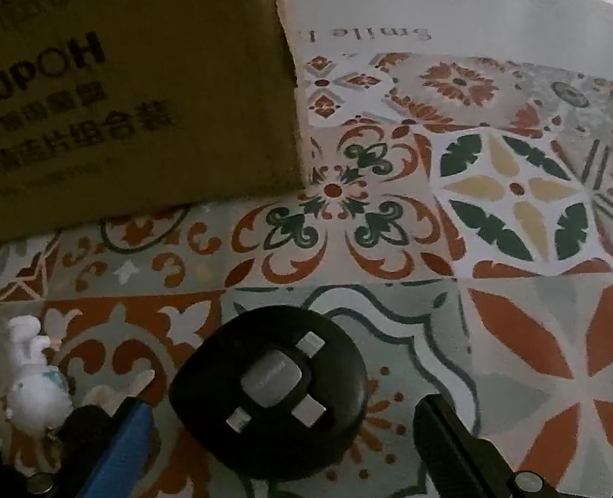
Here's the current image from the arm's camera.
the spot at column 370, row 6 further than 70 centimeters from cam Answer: No
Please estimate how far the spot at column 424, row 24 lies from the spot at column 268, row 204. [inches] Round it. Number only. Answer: 10
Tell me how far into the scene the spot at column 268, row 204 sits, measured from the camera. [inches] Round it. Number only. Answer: 7
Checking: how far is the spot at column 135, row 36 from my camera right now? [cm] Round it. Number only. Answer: 11
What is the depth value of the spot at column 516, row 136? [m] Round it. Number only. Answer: 0.20
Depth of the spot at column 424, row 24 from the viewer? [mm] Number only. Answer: 296
